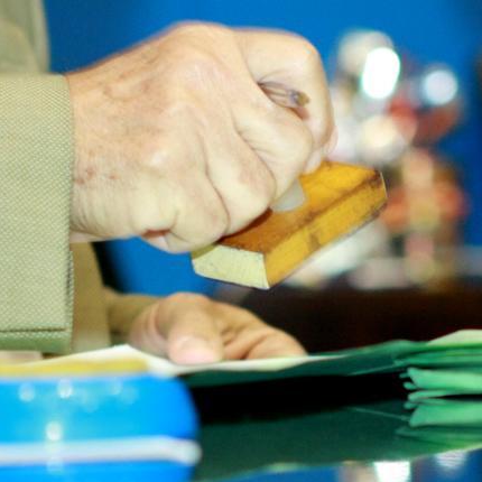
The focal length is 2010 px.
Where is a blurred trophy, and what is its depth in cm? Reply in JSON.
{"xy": [404, 156], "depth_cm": 199.9}
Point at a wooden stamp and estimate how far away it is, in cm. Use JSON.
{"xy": [295, 228], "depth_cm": 61.2}
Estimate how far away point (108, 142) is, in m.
0.655
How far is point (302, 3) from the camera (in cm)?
216.9
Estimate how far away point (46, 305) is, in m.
0.612
